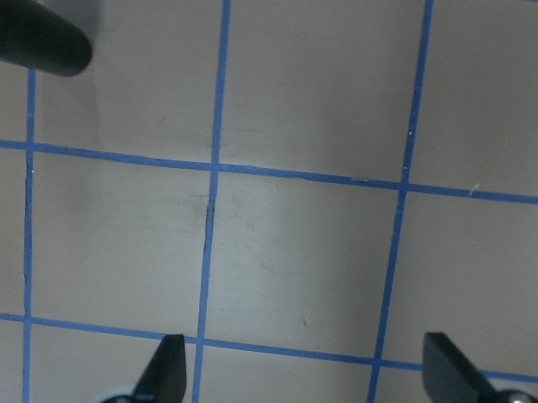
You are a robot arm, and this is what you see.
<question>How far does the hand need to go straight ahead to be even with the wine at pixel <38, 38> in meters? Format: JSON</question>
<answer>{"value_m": 0.246}</answer>
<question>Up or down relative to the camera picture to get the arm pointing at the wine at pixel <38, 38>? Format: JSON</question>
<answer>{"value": "up"}</answer>
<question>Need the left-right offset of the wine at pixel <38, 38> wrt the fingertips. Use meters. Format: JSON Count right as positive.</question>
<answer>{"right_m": -0.245}</answer>
